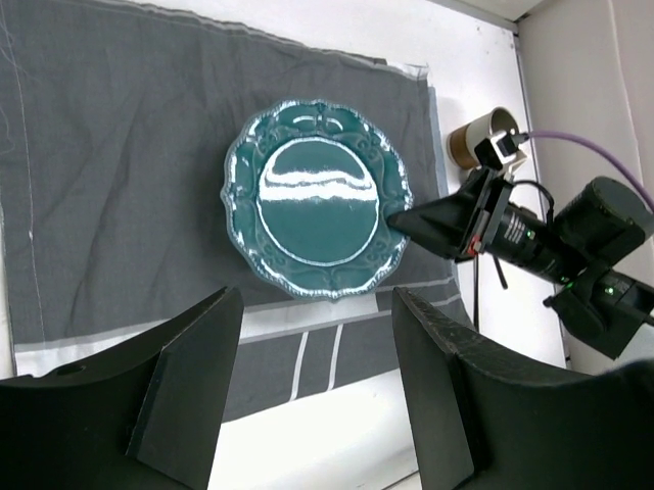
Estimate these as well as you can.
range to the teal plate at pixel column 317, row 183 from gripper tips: 27.4 centimetres
